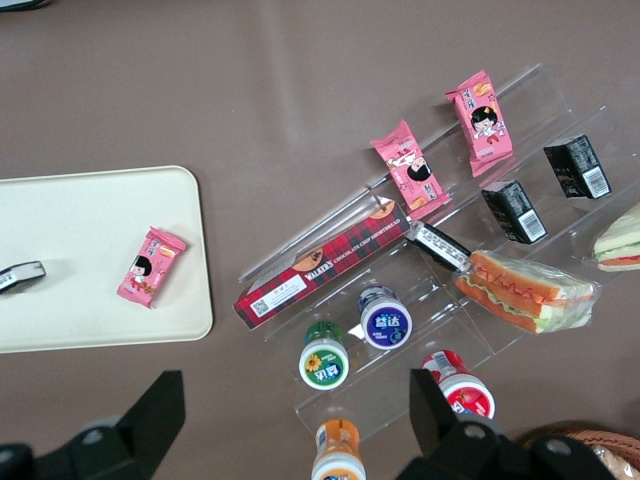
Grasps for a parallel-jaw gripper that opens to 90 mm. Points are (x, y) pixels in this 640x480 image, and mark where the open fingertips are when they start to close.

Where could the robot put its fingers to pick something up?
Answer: [[442, 132], [506, 116]]

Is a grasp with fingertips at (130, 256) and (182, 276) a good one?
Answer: Yes

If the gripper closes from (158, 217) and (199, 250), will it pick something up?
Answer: No

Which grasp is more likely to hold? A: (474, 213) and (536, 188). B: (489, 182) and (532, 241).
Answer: A

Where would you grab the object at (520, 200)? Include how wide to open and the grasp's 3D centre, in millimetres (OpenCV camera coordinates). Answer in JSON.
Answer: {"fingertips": [[474, 196], [545, 216]], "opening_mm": 89, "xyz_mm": [222, -41, 460]}

